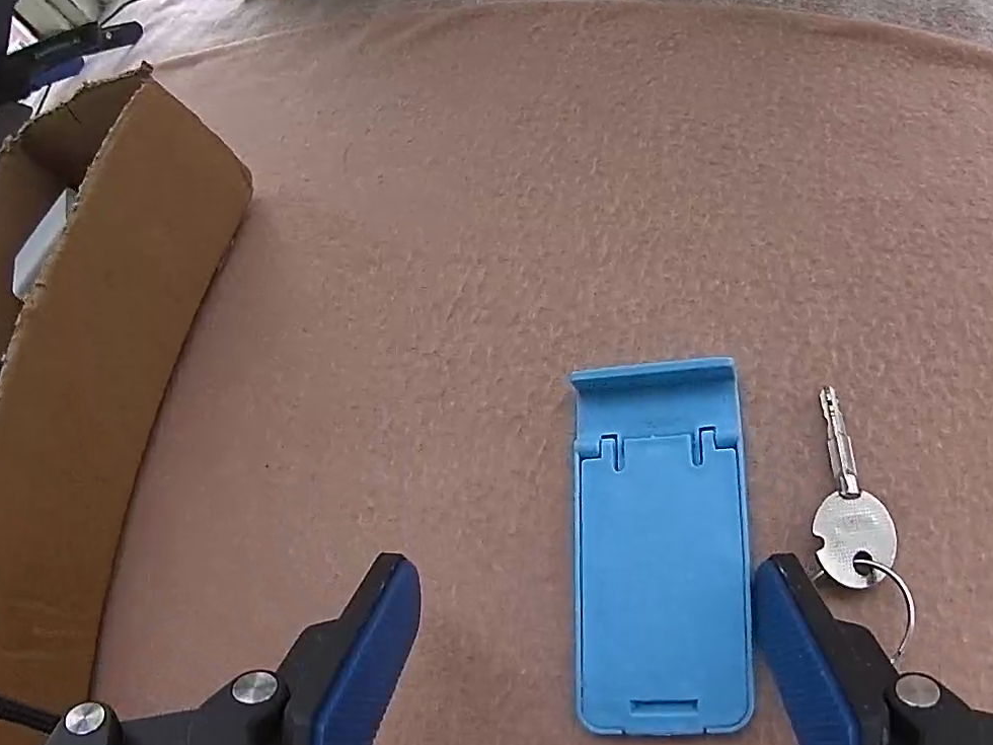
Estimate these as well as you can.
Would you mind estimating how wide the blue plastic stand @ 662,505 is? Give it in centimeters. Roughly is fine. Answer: 4
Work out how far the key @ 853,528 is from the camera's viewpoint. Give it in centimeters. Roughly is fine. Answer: 12
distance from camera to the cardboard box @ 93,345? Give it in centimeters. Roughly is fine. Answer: 14
